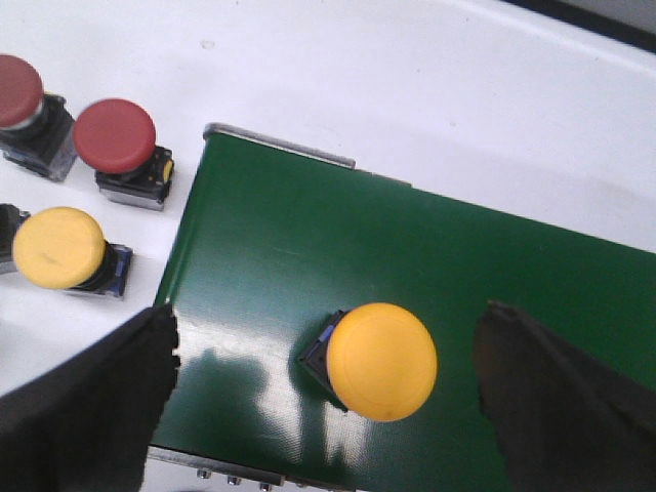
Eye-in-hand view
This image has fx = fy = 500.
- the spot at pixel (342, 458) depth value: 0.227 metres
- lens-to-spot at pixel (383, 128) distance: 0.355 metres
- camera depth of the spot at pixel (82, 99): 0.322 metres
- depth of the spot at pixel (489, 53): 0.386 metres
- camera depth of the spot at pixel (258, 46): 0.356 metres
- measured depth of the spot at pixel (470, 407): 0.242 metres
